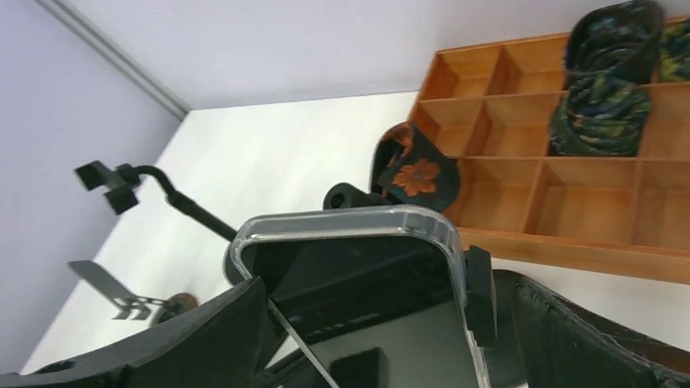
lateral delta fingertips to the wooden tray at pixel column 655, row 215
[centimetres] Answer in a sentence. The arm's lateral step to align the jaws with the wooden tray at pixel column 655, row 215 is 23.5 centimetres to the right.
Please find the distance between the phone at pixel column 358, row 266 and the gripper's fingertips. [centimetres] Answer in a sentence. The Euclidean distance from the gripper fingertips to the phone at pixel column 358, row 266 is 2.0 centimetres.
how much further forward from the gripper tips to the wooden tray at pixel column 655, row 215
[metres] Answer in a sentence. Counting only the direction the gripper points, the wooden tray at pixel column 655, row 215 is ahead of the jaw tips by 0.172 metres.
